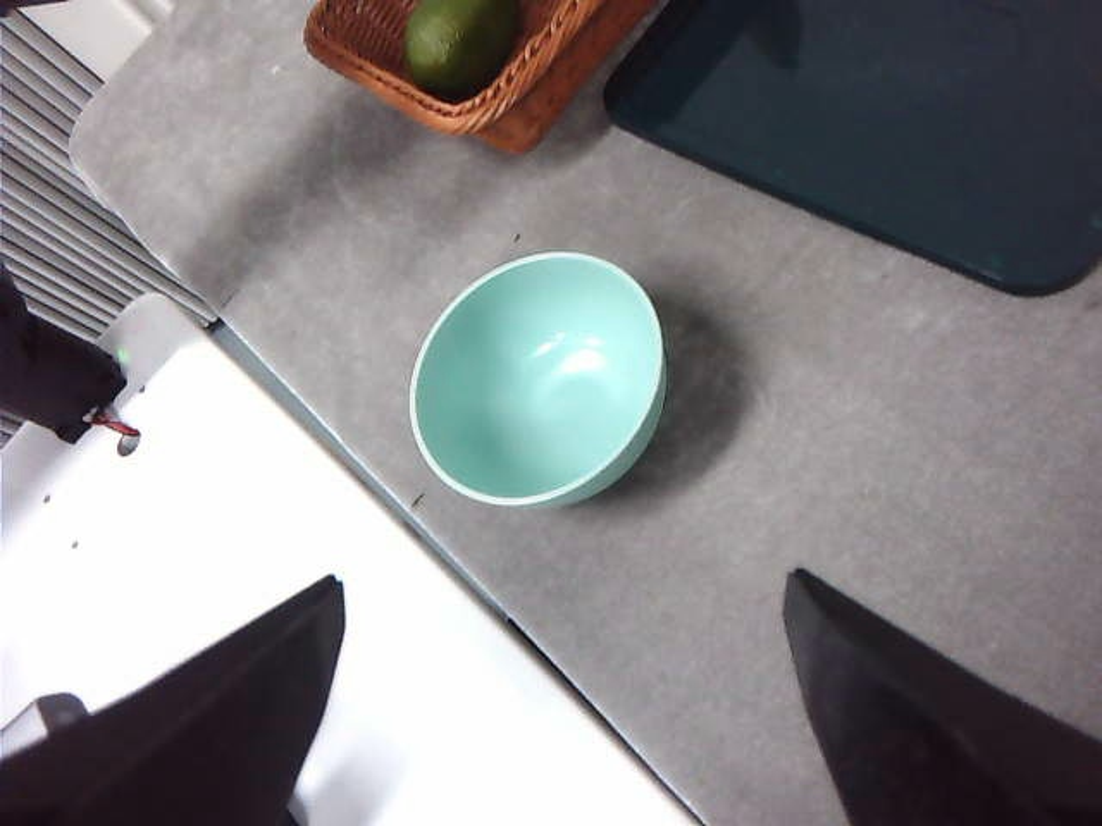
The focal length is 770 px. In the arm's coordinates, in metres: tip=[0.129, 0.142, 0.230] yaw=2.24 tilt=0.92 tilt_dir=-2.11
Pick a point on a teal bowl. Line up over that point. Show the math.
Teal bowl: at (538, 388)
Where the gripper would land: (792, 720)
Gap right in the picture ≈ -0.104 m
Gap up in the picture ≈ 0.157 m
Picture right, in the arm's axes = (cos(yaw), sin(yaw)) = (cos(2.24), sin(2.24)) = (-0.620, 0.784)
Picture up, in the arm's axes = (-sin(yaw), cos(yaw)) = (-0.784, -0.620)
Move = gap right × picture right + gap up × picture up = -0.104 × (-0.620, 0.784) + 0.157 × (-0.784, -0.620) = (-0.059, -0.179) m
Target = tip + move = (0.129, 0.142) + (-0.059, -0.179) = (0.070, -0.037) m
Length of the move = √((-0.059)² + (-0.179)²) = 0.188 m
Already lined up (within 0.02 m)? 0.188 ≥ 0.02, so no
